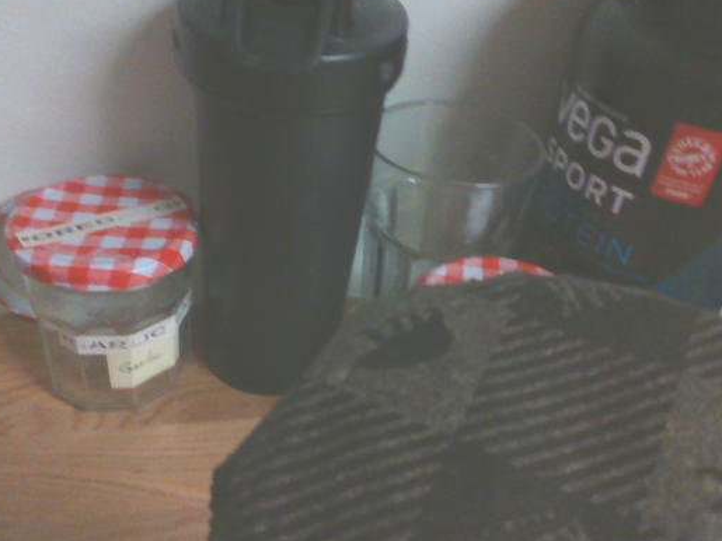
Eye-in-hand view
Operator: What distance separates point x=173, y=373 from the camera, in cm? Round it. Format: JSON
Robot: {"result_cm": 46}
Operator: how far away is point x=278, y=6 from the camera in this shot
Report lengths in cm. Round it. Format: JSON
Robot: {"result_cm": 34}
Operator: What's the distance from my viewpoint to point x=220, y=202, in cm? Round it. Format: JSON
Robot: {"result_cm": 40}
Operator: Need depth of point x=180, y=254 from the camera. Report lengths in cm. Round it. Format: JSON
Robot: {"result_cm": 41}
